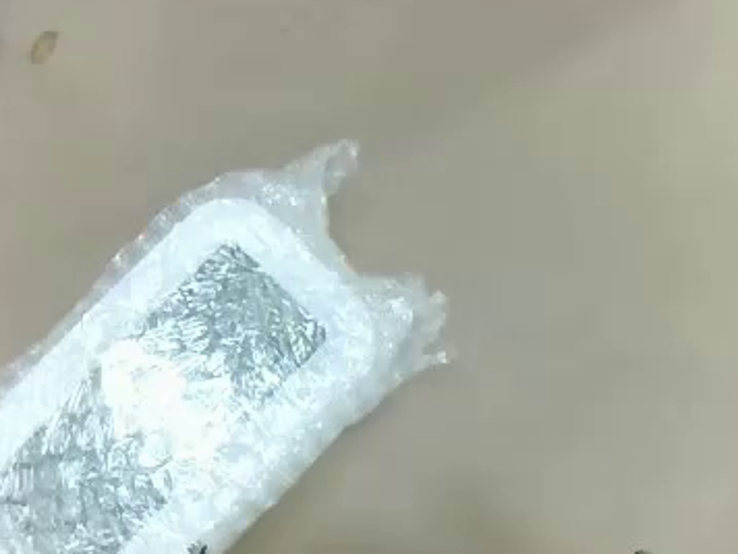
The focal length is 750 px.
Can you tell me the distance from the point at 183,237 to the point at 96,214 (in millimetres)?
72

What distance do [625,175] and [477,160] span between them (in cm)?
6.0

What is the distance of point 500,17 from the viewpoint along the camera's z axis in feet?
0.986

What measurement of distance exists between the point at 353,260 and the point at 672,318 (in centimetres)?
12.3

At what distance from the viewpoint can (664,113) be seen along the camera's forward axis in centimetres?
29.6

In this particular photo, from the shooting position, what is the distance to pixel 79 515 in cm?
18.6

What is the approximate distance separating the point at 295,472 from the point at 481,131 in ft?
0.493

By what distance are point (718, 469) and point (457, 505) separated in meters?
0.103

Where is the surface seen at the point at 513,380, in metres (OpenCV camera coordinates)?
(0.051, 0.036, 0.260)

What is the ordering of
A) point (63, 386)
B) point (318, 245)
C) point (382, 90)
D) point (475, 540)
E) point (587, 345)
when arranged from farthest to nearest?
point (382, 90) → point (587, 345) → point (475, 540) → point (318, 245) → point (63, 386)

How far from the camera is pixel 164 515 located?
7.41 inches

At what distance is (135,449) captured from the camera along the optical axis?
0.192m

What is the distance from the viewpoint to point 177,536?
0.187 metres

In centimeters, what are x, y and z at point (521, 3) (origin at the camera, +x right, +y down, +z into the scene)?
(6.4, -11.8, 30.4)

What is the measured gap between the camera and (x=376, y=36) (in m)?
0.292

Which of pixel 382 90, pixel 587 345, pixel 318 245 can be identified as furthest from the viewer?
pixel 382 90

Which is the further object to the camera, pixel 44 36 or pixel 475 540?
pixel 44 36

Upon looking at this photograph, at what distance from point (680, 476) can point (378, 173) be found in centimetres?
15.9

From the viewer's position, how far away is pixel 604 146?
0.289 metres

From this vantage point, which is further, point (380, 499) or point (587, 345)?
point (587, 345)

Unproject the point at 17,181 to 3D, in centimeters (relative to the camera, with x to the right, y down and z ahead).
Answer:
(-13.3, -3.8, 26.4)

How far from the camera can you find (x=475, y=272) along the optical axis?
0.884 ft
